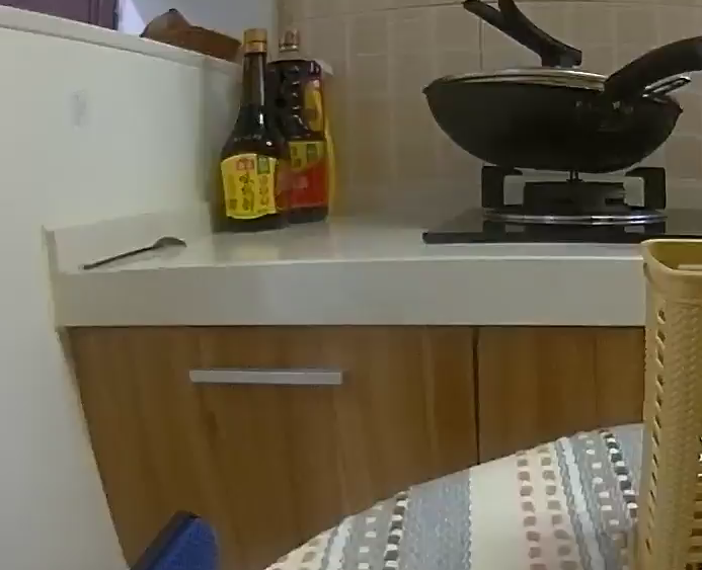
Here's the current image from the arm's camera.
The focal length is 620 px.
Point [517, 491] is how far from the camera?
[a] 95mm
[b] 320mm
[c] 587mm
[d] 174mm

b

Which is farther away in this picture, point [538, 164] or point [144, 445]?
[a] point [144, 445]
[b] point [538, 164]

b

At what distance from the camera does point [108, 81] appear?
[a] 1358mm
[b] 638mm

b

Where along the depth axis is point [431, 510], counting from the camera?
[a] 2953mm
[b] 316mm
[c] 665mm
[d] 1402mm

b

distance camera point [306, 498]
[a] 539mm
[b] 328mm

a

